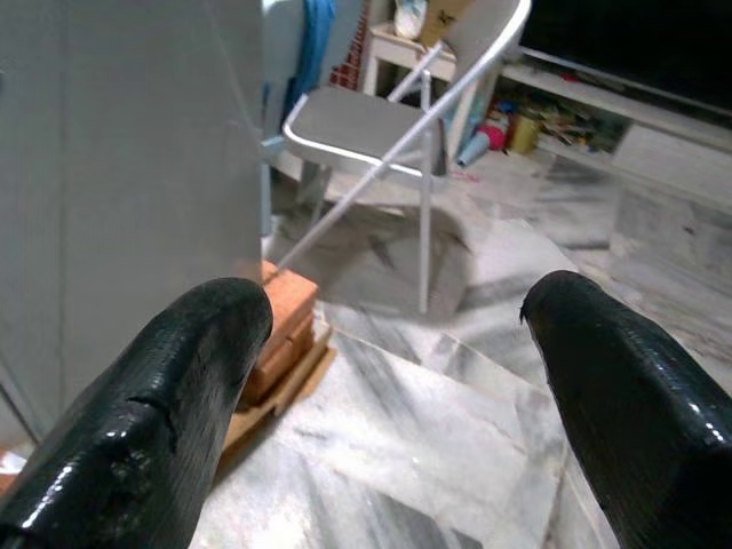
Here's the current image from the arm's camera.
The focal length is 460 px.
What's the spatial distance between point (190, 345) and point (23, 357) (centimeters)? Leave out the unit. 46
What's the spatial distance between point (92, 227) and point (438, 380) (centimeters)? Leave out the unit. 79
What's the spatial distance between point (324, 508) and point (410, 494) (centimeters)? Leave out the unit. 16
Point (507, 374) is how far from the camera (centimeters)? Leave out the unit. 109
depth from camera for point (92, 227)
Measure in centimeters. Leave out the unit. 44
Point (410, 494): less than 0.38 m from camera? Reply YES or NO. NO.
